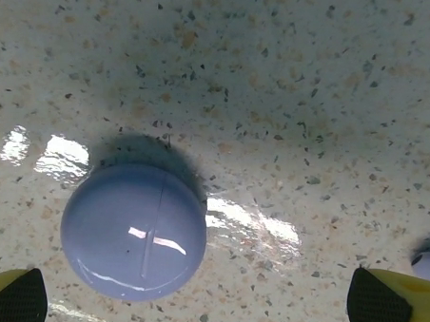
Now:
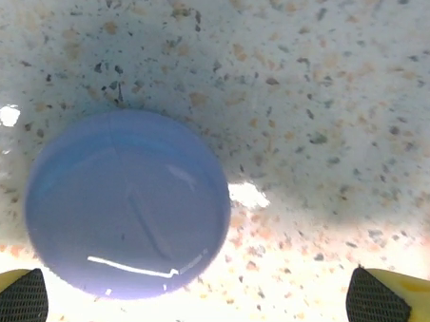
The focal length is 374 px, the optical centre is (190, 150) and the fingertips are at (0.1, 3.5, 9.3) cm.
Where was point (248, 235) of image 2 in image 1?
[259, 252]
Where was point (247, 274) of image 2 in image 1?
[258, 283]
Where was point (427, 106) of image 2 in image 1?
[397, 160]
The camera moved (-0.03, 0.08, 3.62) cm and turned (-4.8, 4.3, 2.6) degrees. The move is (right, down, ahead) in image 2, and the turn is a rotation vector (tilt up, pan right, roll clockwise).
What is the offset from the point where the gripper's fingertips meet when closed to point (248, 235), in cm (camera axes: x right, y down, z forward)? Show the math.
Same point in image 1: (259, 252)
Lens distortion: small
Without the rotation = (259, 252) rotated by (4.8, -4.3, -2.6) degrees = (233, 216)
Shift in y = 216 - 235 = -19 px
Pixels from centre = 216 - 150 = 66 px
Depth = (focal length * move down - pixels from centre * move ahead) / shift = (374 * 0.08 - 66 * 3.62) / (-19) = (29.92 - 238.92) / (-19) = -209 / (-19) = 11.0 cm
Right of the camera = (x - centre x) * depth / focal length = (248 - 190) * 11.0 / 374 = 1.7 cm
Down from the camera = (y - centre y) * depth / focal length = (235 - 150) * 11.0 / 374 = 2.5 cm
From the fingertips = (right, down, depth) - fingertips = (1.7, 2.5, 11.0) - (0.1, 3.5, 9.3) = (1.6, -1.0, 1.7) cm
Would the fingertips close on that exact spot? no
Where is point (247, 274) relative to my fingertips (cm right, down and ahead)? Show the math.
Same point in image 1: (258, 283)
Lens distortion: small
Without the rotation = (258, 283) rotated by (4.8, -4.3, -2.6) degrees = (233, 245)
Shift in y = 245 - 274 = -29 px
Pixels from centre = 245 - 150 = 95 px
Depth = (focal length * move down - pixels from centre * move ahead) / shift = (374 * 0.08 - 95 * 3.62) / (-29) = (29.92 - 343.9) / (-29) = -313.98 / (-29) = 10.8 cm
Right of the camera = (x - centre x) * depth / focal length = (247 - 190) * 10.8 / 374 = 1.6 cm
Down from the camera = (y - centre y) * depth / focal length = (274 - 150) * 10.8 / 374 = 3.6 cm
From the fingertips = (right, down, depth) - fingertips = (1.6, 3.6, 10.8) - (0.1, 3.5, 9.3) = (1.5, 0.1, 1.5) cm
Would the fingertips close on that exact spot? maybe
